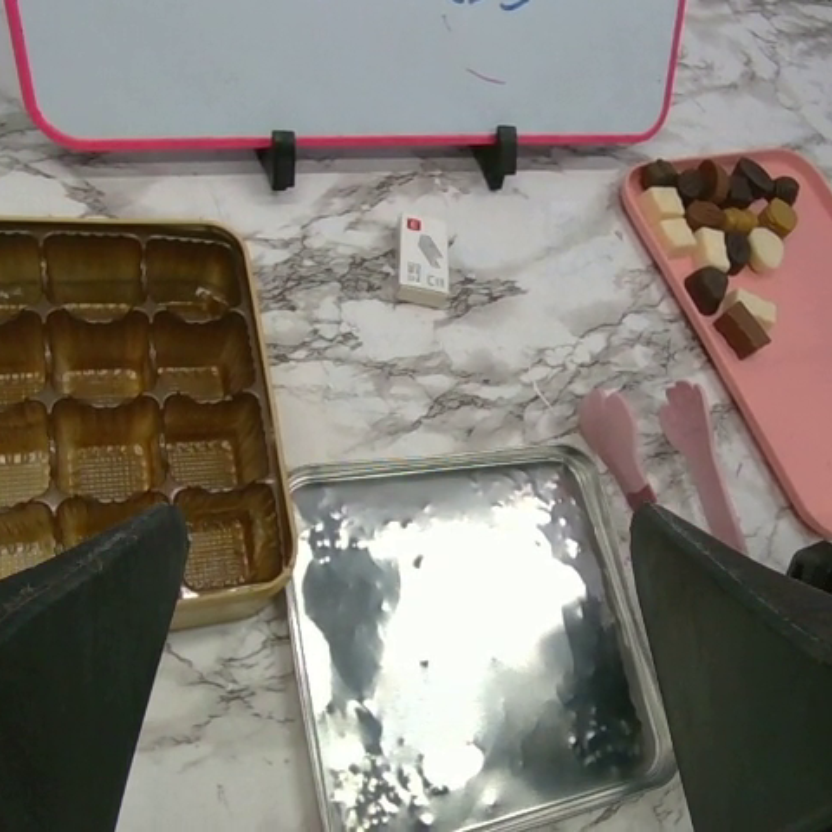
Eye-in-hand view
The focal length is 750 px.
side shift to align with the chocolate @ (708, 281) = 19.8 cm to the right
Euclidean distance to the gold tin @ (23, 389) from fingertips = 26.5 cm
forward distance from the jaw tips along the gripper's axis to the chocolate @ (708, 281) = 33.4 cm
